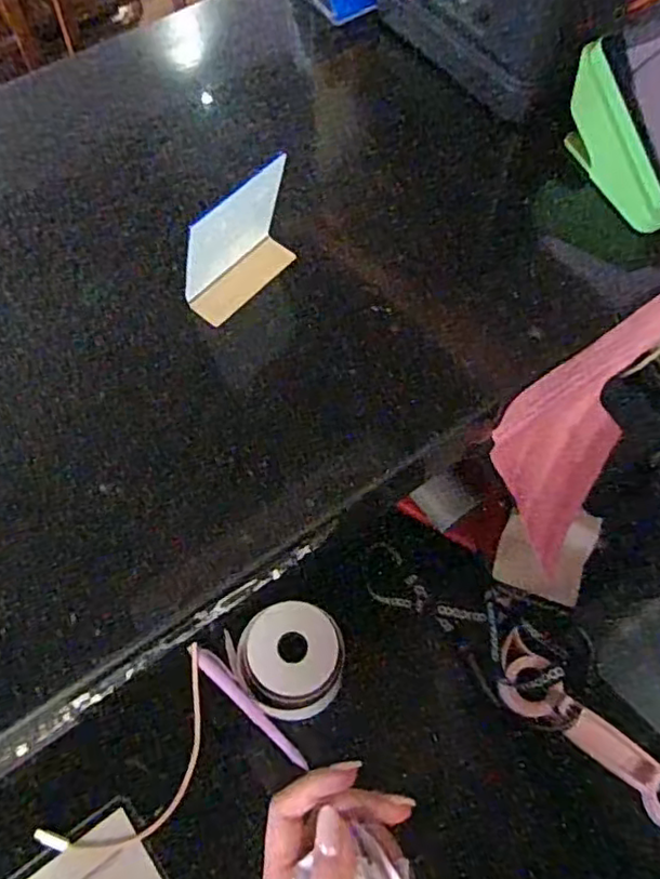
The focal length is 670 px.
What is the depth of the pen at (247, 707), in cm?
55.0
